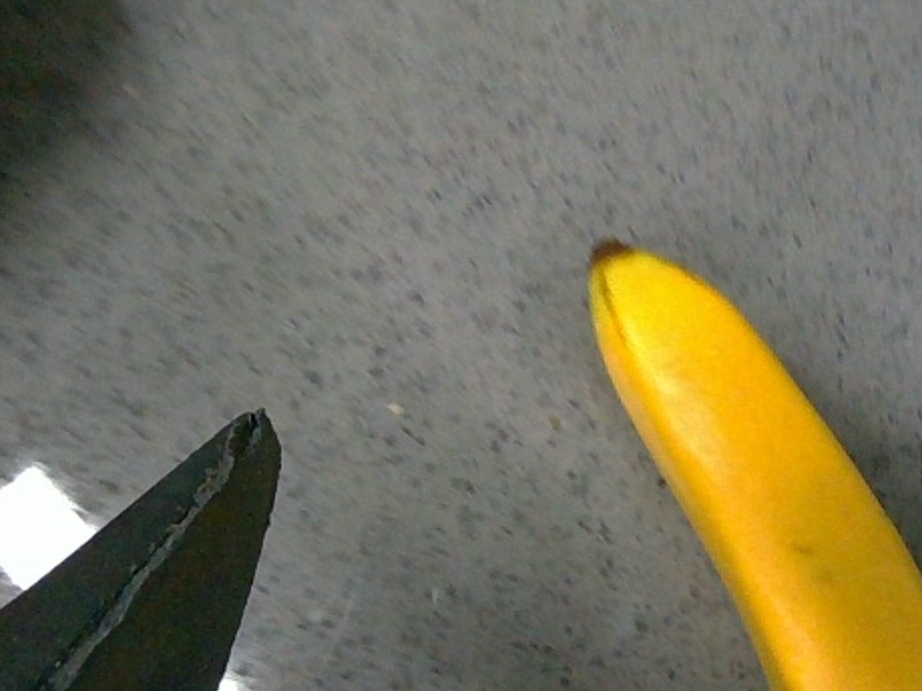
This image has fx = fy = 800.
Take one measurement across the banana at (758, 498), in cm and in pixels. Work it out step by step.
Real size ≈ 3.3 cm
Edge pixels: (698, 529), (845, 455)
Apparent size = √((845 - 698)² + (529 - 455)²) = 165 px
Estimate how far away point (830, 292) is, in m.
0.206
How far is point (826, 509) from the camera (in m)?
0.152
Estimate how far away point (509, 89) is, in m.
0.225
